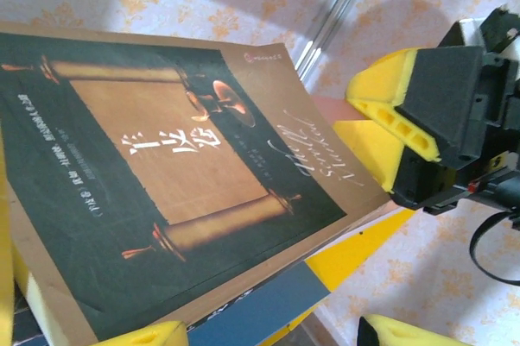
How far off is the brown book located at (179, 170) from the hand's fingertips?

8.1 centimetres

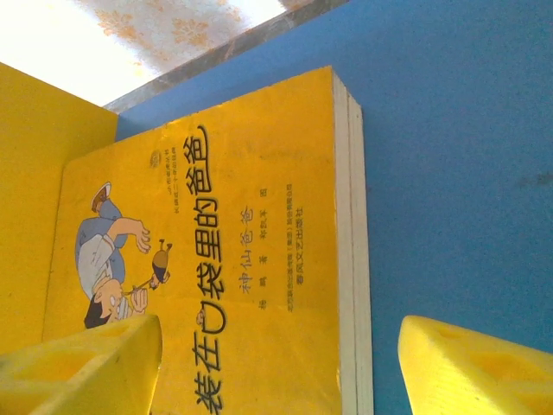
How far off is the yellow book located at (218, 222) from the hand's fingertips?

6.7 centimetres

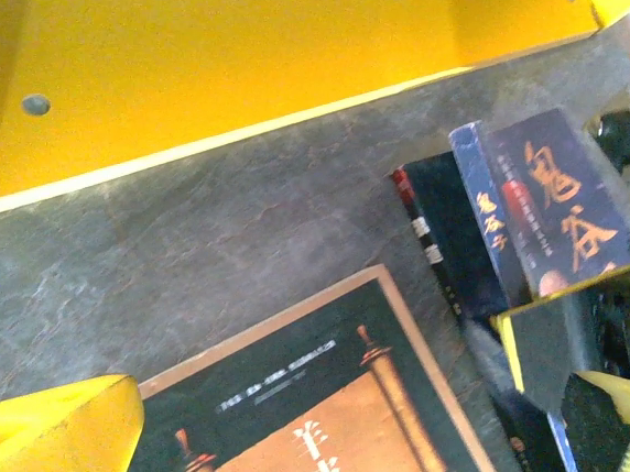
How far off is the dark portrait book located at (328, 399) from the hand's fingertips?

11.1 centimetres

